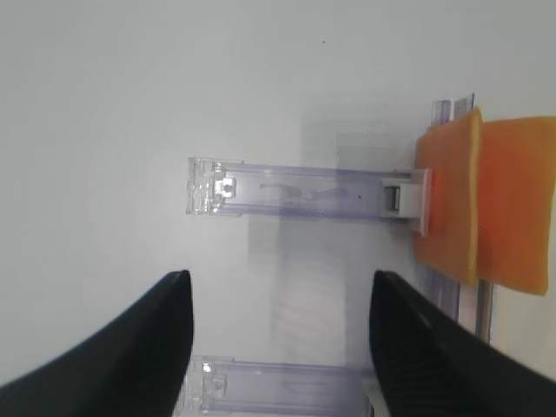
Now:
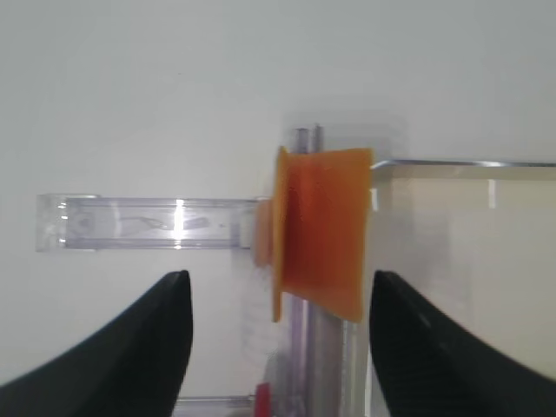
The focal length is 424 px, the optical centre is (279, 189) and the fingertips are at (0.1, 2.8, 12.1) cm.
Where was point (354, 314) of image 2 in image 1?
[540, 282]
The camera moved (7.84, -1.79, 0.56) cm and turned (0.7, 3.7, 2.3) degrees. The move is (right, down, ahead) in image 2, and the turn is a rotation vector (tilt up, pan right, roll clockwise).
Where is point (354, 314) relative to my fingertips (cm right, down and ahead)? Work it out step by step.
In image 1: (540, 282)
Lens distortion: small
With the camera's turn undone = (540, 282) rotated by (-0.7, -3.7, -2.3) degrees = (508, 274)
Shift in x = 508 - 354 = 154 px
Pixels from centre = 508 - 279 = 229 px
Depth = (focal length * move right - pixels from centre * move ahead) / shift = (424 * 7.84 - 229 * 0.56) / 154 = (3324.16 - 128.24) / 154 = 3195.92 / 154 = 20.8 cm
Right of the camera = (x - centre x) * depth / focal length = (354 - 279) * 20.8 / 424 = 3.7 cm
Down from the camera = (y - centre y) * depth / focal length = (314 - 189) * 20.8 / 424 = 6.1 cm
From the fingertips = (right, down, depth) - fingertips = (3.7, 6.1, 20.8) - (0.1, 2.8, 12.1) = (3.6, 3.3, 8.7) cm
If I closed now, would that point be between the fingertips? no
